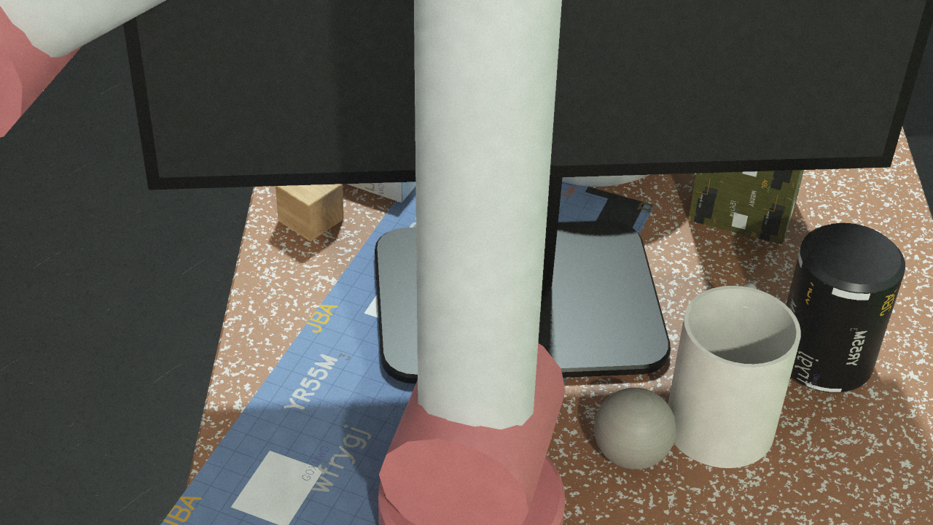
Is the point at (724, 382) less than 410 mm out from the lens? Reply YES or NO. NO
What's the length of the vector from the can at (842, 304) to the ball at (635, 428)? 174 mm
How much distance separates the camera from the block at (310, 208)? 1151 mm
Tell me the distance between the point at (791, 257) and the block at (310, 208). 397 mm
Find the depth of the can at (842, 304). 1002 mm
dist the point at (411, 294) to the mug at (727, 392)? 276 mm
How far is the ball at (635, 428) from me, looking through this camera? 968 mm
Determine whether the point at (411, 294) or the point at (161, 472) is closer to the camera. The point at (411, 294)
